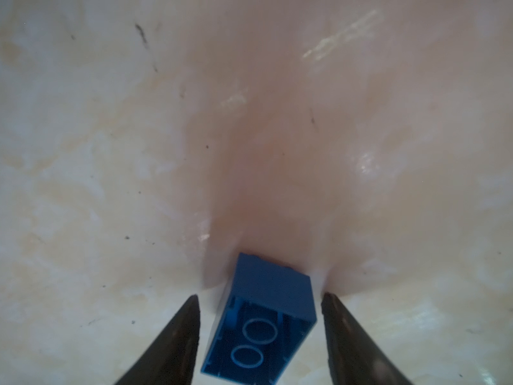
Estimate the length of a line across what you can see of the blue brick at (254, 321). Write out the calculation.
Actual size ~ 3.1 cm
Edges: (220, 311), (305, 337)
Apparent size = sqrt((305 - 220)**2 + (337 - 311)**2) = 89 px
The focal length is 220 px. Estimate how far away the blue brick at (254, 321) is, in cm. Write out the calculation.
Depth = focal length * actual size / apparent size = 220 * 3.1 / 89 = 7.7 cm
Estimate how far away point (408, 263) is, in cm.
9.1
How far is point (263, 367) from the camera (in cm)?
9.1
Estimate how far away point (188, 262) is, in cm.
9.9
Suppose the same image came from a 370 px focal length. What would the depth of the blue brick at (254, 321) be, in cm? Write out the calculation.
Depth = focal length * actual size / apparent size = 370 * 3.1 / 89 = 12.9 cm
